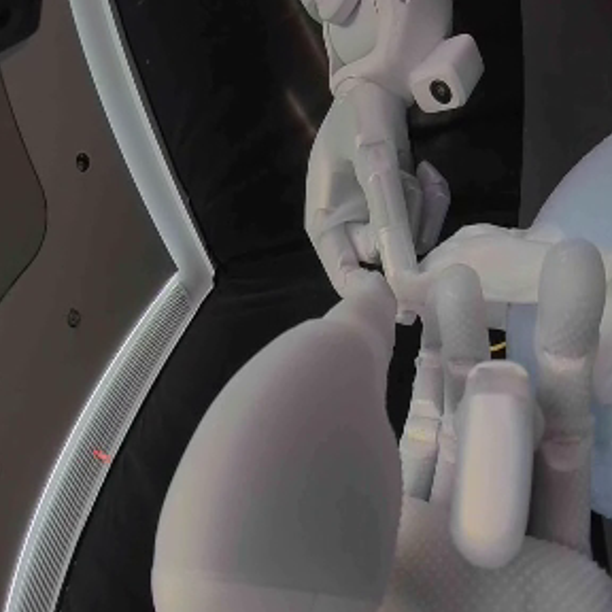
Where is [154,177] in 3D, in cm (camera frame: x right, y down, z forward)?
(-78.9, -53.7, 138.3)

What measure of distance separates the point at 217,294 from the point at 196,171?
21.17 inches

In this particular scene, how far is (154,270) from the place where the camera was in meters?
1.426

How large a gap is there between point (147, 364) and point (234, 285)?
0.559 meters

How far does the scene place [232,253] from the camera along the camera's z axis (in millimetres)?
1631

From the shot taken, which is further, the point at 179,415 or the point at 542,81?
the point at 179,415

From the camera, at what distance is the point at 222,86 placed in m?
1.121

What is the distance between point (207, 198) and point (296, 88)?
2.303 ft

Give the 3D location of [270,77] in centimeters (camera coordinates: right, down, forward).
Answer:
(-16.2, -70.4, 102.4)

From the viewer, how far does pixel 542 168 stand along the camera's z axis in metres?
0.389

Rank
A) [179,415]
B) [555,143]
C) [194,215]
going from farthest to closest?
[194,215] → [179,415] → [555,143]

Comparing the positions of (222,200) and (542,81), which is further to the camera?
(222,200)

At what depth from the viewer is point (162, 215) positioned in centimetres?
144.1

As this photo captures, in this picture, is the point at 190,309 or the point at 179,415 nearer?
the point at 179,415

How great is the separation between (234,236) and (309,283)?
1.761ft

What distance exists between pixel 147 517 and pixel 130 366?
623mm

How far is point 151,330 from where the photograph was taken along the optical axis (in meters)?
1.403

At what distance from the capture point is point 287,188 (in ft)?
4.129

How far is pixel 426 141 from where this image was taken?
89.8cm

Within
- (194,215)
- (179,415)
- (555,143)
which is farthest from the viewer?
(194,215)

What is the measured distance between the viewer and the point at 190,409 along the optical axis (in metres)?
1.116

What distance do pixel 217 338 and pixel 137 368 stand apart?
0.452m

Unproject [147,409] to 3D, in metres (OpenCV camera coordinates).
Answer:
(-0.776, 0.361, 1.273)
